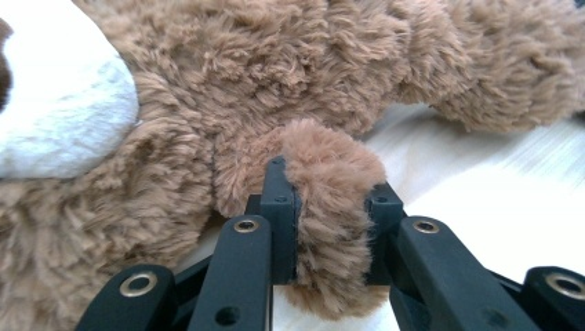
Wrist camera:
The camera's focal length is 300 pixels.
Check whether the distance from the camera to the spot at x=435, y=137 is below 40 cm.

Yes

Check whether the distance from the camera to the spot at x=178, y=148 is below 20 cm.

Yes

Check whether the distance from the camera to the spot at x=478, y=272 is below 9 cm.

Yes

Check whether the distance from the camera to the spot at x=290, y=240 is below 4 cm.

No

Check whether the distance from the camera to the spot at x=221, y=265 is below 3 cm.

No

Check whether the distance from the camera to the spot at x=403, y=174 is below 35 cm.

Yes

